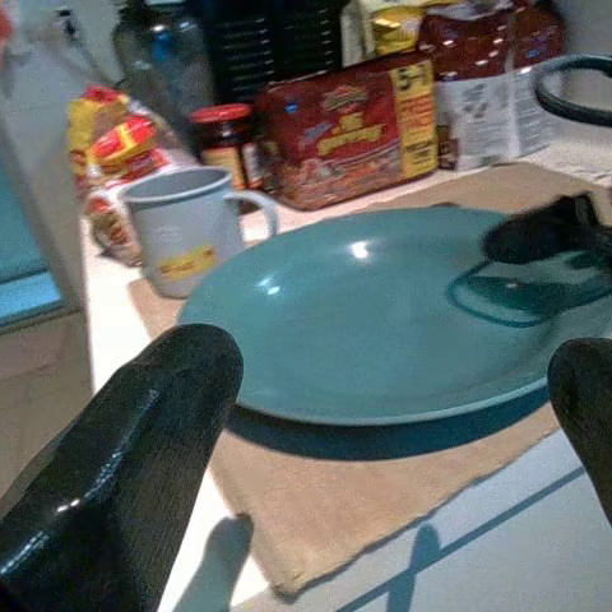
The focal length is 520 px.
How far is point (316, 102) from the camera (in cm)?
49.6
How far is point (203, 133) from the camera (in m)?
0.522
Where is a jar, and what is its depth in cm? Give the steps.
Pixel: (225, 130)
Edges: (199, 153), (255, 144)
Apparent size = √((255 - 199)² + (153 - 144)²) = 57 px
Physical size ≈ 5.8 cm
Distance = focal length · physical size / apparent size = 520 · 5.8 / 57 = 52.9 cm
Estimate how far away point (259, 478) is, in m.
0.224
